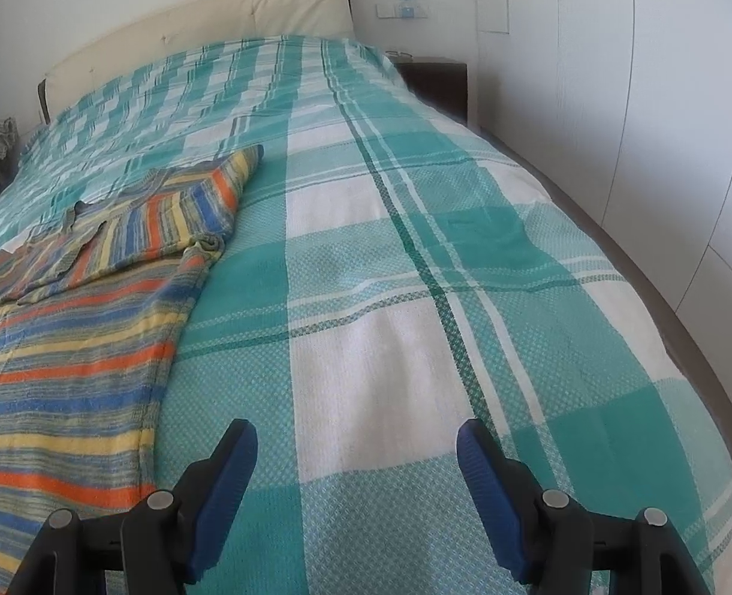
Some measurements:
What's the distance to the spot at pixel (x=636, y=248) from the camera position?
=> ~84.6 cm
Where along the depth axis is the spot at pixel (x=503, y=403), counting from the camera?
=> ~14.3 cm
If I'm looking through this camera, how far away is the spot at pixel (x=163, y=376)?
=> ~17.0 cm
What's the camera's distance to the spot at pixel (x=441, y=165)?
=> ~31.8 cm
How far does the spot at pixel (x=343, y=121) lie from the point of view of this shot?
=> ~44.8 cm
Can you tell how far the spot at pixel (x=443, y=381) is from the camera?
=> ~15.5 cm
I'd like the distance from the camera to the spot at pixel (x=496, y=412).
=> ~14.1 cm
